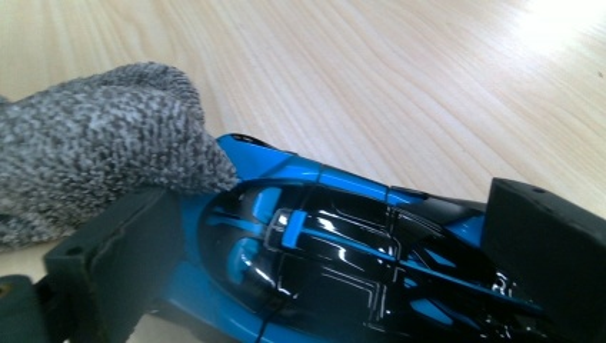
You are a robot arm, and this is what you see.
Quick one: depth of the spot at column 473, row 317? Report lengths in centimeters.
8.0 cm or so.

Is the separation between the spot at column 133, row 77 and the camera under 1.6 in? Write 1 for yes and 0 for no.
0

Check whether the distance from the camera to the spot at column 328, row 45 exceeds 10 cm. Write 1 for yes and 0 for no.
1

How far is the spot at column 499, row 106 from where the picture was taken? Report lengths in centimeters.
16.3 cm or so.

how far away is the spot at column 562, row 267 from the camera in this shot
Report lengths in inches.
Depth: 2.5 in.

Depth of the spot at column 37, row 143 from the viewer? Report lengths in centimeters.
Looks like 8.7 cm.

